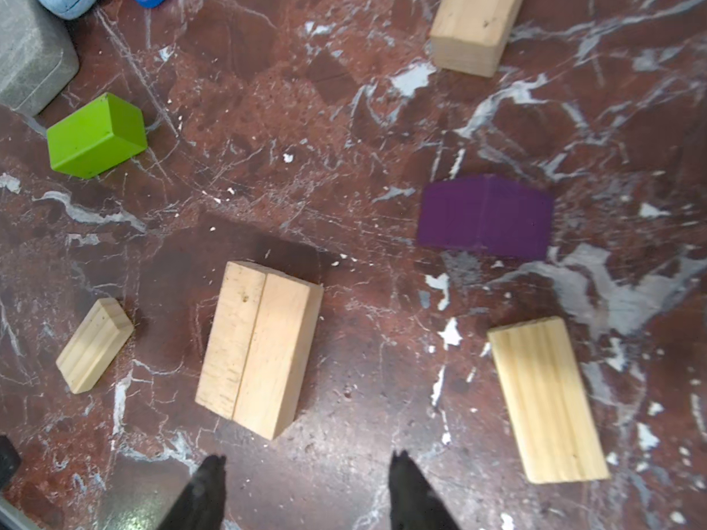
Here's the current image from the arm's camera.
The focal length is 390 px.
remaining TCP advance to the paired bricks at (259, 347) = 9.6 cm.
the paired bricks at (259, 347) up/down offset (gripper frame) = Down 4.3 cm.
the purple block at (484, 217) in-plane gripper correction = Right 7.7 cm / up 2.8 cm.
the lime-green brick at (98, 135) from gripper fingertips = 23.8 cm.
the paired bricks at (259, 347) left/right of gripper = Left.
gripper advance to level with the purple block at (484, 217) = 8.7 cm.
